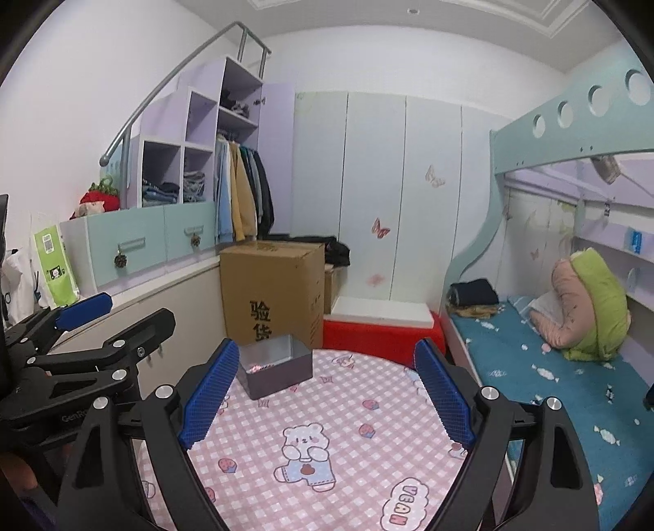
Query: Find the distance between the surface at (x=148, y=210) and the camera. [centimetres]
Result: About 78.3 cm.
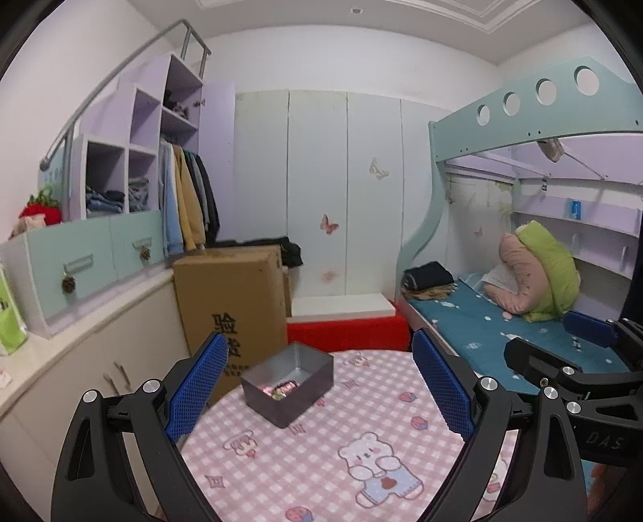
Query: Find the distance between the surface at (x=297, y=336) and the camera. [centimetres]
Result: About 142.3 cm.
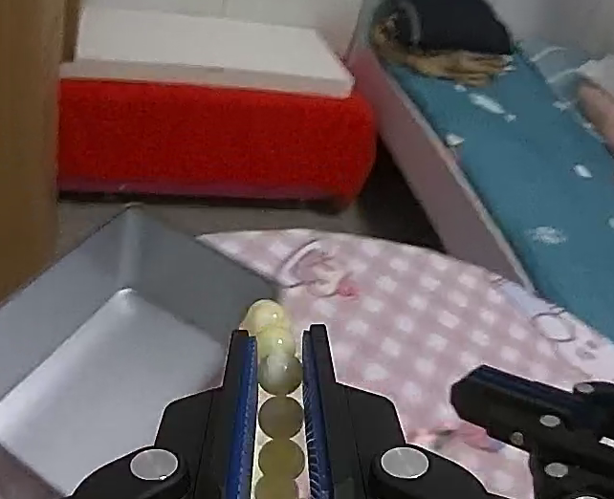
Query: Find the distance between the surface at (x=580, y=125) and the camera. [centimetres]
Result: About 149.1 cm.
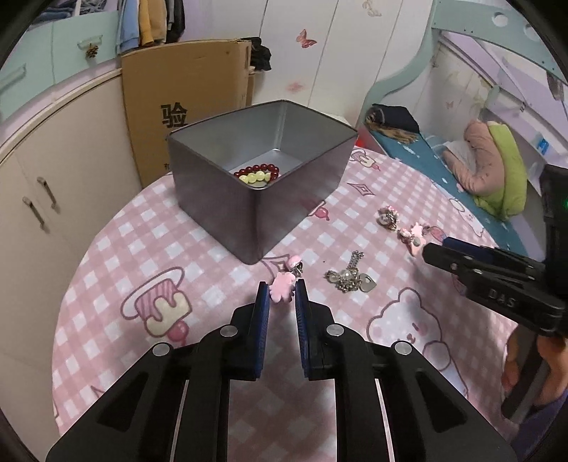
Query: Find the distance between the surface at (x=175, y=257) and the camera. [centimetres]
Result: About 14.8 cm.
